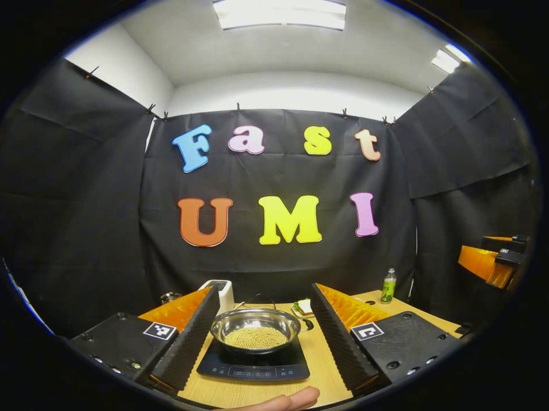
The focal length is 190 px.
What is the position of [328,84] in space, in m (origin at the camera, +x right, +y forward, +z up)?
(0.595, 1.503, 1.486)

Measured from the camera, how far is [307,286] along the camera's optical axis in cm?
90.9

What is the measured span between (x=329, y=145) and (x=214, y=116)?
32.36 inches

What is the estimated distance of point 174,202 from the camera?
3.095 feet

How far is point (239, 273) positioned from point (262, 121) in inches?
42.39

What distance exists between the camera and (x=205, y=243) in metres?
0.92

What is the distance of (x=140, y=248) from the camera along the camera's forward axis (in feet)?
2.70

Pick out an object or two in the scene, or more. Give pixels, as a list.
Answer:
- desk (326, 348)
- cooktop (253, 365)

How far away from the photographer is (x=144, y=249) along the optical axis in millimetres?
847

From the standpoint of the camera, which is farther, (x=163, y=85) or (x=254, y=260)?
(x=163, y=85)

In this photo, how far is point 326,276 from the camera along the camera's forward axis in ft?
3.02

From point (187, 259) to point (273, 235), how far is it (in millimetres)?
501

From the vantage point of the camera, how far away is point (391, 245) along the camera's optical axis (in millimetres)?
928

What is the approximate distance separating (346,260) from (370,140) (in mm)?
983

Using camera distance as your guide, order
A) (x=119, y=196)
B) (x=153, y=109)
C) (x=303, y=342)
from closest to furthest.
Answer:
(x=303, y=342) < (x=119, y=196) < (x=153, y=109)

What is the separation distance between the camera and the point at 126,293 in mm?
615

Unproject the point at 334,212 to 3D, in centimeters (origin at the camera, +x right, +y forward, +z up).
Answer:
(35.1, 101.9, -4.3)
